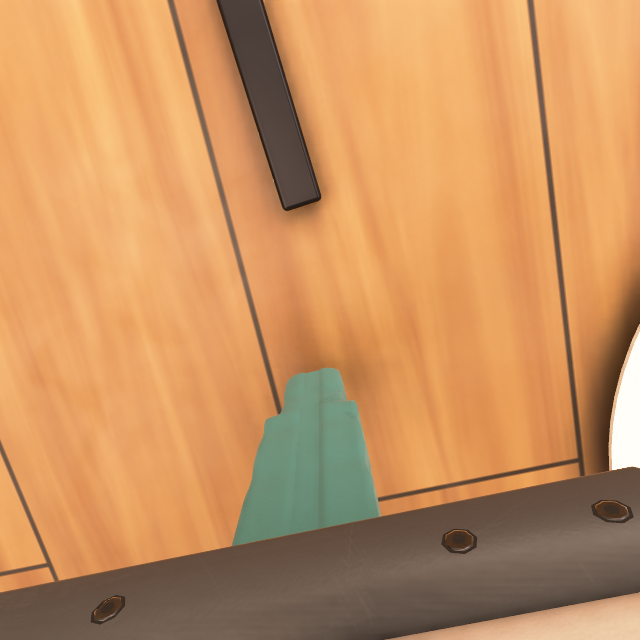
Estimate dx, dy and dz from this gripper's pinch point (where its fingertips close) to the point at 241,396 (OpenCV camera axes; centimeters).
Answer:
(-3.5, 0.3, 2.1)

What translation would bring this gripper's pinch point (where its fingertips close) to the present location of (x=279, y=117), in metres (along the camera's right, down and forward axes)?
(-0.015, -0.106, -0.016)

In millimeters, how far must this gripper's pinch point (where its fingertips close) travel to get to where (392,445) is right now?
50

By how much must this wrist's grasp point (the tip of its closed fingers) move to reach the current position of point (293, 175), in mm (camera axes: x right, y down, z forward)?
(-10, -86, -11)

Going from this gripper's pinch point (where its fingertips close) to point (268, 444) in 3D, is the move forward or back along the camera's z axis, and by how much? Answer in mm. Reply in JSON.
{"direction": "back", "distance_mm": 57}

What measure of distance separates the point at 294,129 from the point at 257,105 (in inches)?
0.62

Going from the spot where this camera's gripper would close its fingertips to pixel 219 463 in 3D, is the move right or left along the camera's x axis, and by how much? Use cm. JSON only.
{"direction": "left", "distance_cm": 4.6}

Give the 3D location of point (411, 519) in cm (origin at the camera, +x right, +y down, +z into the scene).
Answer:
(1.4, 3.0, 6.8)

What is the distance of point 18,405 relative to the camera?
0.673ft

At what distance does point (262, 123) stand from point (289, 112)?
0.035 ft

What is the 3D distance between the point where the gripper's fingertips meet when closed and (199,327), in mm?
61

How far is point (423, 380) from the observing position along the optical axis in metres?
0.20

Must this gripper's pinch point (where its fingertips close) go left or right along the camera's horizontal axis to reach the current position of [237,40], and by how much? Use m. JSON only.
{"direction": "left", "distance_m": 0.029}

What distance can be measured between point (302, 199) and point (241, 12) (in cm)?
6.7

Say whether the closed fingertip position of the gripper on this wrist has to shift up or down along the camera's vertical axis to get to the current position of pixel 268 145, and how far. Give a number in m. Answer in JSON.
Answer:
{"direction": "up", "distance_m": 0.097}

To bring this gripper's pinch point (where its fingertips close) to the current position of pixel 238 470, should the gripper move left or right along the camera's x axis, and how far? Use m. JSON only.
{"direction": "left", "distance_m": 0.038}

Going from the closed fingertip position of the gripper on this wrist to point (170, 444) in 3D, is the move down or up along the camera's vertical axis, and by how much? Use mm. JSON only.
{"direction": "down", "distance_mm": 26}

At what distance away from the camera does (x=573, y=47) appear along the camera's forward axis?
0.564 ft

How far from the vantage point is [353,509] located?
0.297 feet

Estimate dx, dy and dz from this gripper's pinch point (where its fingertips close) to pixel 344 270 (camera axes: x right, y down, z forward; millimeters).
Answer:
(11, -52, 8)
